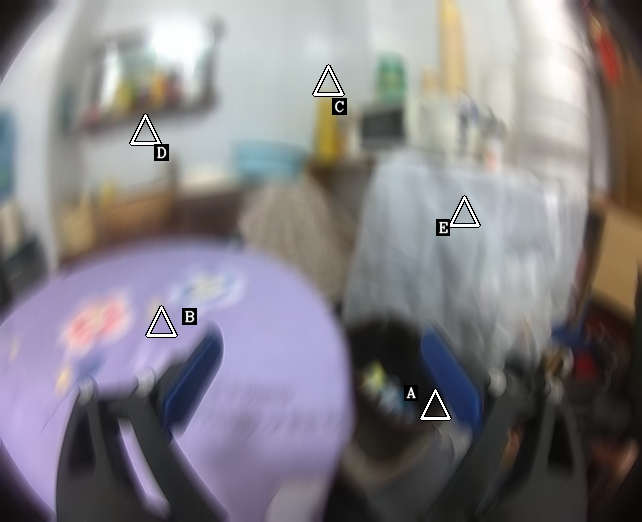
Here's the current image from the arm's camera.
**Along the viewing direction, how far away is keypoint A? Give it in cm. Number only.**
46.8

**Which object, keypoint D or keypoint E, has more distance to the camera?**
keypoint D

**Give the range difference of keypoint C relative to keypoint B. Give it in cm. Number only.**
96.6

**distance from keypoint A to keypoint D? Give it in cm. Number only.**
156.6

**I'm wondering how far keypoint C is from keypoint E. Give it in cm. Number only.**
125.1

